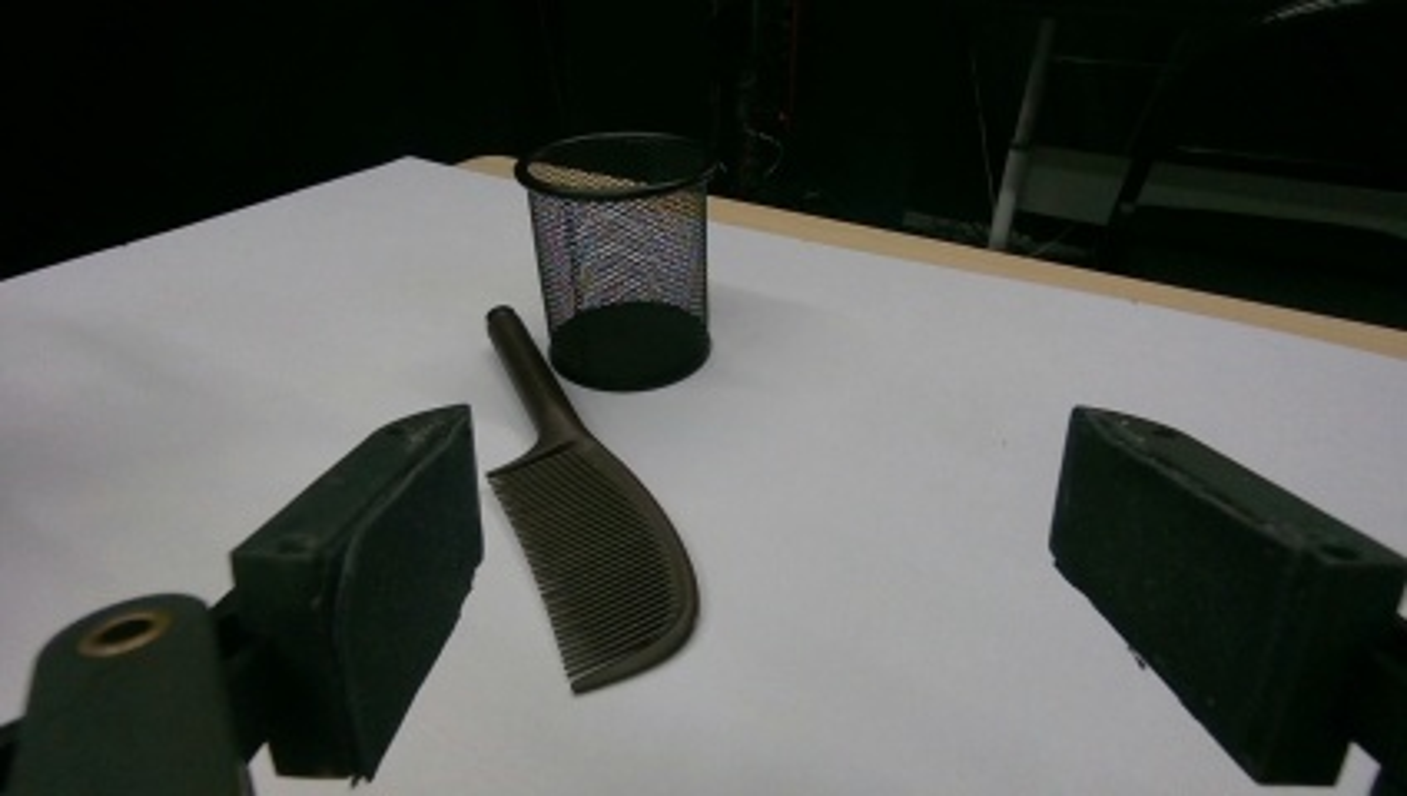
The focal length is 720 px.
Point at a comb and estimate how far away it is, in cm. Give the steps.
Position in the image: (602, 548)
Opposite edges: (510, 513), (624, 468)
Apparent span = sqrt((624 - 510)^2 + (513 - 468)^2) = 123 px
True span ≈ 4.5 cm
Distance from the camera = focal length * true span / apparent span = 720 * 4.5 / 123 = 26.3 cm
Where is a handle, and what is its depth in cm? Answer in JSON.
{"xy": [559, 422], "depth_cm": 30.1}
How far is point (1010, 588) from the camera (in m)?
0.24
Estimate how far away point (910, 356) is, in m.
0.36
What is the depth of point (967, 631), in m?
0.23
